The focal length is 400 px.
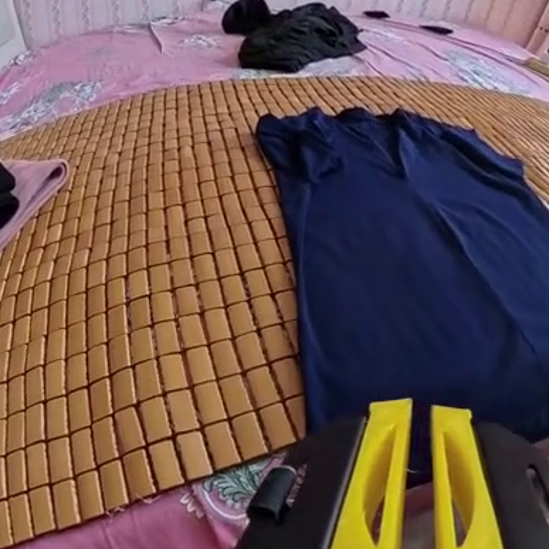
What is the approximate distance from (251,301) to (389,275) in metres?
0.148

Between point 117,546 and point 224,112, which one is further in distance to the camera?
point 224,112

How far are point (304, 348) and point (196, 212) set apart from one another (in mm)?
261

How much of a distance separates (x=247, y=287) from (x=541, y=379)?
31.9 centimetres

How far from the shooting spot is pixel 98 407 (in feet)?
1.122

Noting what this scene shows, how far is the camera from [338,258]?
448 mm

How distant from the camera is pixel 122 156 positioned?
0.663 meters

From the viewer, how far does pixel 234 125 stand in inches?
28.26

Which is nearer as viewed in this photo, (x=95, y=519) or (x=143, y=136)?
(x=95, y=519)

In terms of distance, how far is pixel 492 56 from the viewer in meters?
1.376

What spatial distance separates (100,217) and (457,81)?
0.982 metres

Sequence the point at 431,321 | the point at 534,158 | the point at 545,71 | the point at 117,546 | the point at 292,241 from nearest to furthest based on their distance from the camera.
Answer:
the point at 117,546, the point at 431,321, the point at 292,241, the point at 534,158, the point at 545,71

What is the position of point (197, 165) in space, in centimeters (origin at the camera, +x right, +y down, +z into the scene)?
(-11.8, -16.2, 61.5)

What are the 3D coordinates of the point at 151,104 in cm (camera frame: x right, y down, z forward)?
(-27.0, -35.5, 83.0)

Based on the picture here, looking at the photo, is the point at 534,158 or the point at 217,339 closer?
the point at 217,339

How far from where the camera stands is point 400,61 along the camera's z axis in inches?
43.58

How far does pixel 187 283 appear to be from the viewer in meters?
0.436

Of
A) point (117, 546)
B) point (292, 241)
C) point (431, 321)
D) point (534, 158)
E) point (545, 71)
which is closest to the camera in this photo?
point (117, 546)

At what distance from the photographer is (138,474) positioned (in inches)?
11.57

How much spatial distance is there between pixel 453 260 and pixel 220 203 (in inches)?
11.98

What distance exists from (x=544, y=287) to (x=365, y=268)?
0.226 meters

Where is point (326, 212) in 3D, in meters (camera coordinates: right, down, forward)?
(0.062, -0.078, 0.511)

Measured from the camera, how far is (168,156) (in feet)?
2.107
